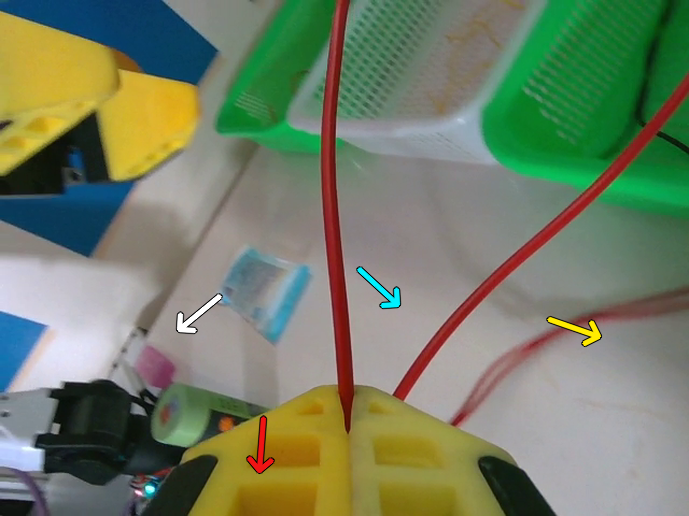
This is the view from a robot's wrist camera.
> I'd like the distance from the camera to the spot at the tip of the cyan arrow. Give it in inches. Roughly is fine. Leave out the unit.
15
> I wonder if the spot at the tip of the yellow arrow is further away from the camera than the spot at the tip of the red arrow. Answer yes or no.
Yes.
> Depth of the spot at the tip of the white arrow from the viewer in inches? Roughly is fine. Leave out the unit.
25
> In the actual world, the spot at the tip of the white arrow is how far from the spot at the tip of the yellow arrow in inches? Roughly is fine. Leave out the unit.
22
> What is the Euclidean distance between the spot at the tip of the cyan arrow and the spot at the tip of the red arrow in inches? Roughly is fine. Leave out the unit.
13
